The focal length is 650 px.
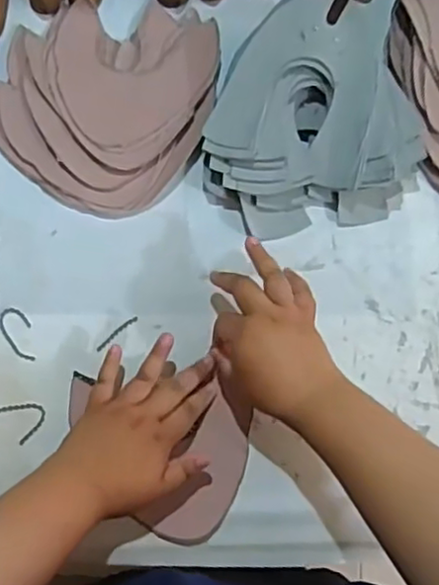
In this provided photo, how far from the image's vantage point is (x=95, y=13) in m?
0.707

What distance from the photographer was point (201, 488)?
1.908 feet

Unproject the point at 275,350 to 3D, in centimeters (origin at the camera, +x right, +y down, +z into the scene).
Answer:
(4.4, 4.7, 52.7)

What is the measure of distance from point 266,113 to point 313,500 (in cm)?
36.3

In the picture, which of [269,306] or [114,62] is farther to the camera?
[114,62]

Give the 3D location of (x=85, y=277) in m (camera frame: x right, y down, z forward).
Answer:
(-0.132, -0.015, 0.633)

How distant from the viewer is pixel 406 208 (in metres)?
0.674

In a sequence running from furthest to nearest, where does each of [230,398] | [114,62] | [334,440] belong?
[114,62] → [230,398] → [334,440]

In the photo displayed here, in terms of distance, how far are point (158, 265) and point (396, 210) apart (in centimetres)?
24.3

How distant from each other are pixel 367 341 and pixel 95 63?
0.395m

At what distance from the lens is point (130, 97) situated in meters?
0.669

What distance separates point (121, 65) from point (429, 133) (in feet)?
1.039

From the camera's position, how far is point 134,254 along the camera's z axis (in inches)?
25.29

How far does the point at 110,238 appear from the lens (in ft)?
2.117

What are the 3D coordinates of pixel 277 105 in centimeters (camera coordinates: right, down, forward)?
(5.4, -17.7, 64.0)

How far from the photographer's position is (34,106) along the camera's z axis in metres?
0.659

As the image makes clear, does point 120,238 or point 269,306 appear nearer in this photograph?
point 269,306

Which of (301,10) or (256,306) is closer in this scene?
(256,306)

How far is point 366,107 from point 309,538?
40.2cm

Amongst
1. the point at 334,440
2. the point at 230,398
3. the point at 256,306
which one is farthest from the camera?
the point at 230,398

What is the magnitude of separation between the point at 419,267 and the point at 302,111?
0.193m

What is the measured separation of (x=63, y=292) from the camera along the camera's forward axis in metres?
0.628

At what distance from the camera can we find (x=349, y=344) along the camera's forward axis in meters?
0.638
